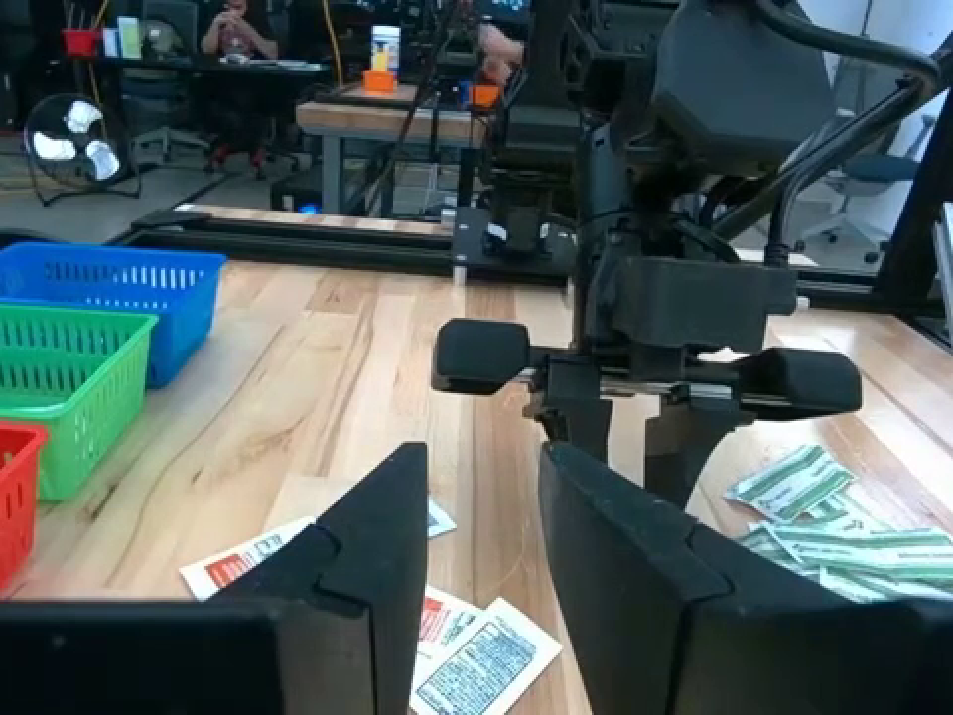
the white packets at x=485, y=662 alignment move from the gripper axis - right: 1.0 centimetres and down: 13.0 centimetres
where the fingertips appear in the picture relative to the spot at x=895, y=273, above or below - below
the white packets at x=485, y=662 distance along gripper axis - 8.9 centimetres
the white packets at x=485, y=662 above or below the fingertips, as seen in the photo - below
